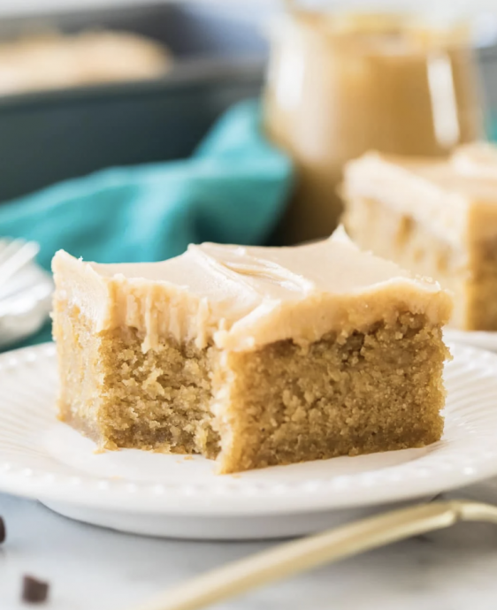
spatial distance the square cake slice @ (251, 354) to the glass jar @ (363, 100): 251 millimeters
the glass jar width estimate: 75 millimeters
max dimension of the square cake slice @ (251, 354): 78 millimeters
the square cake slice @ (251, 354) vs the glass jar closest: the square cake slice
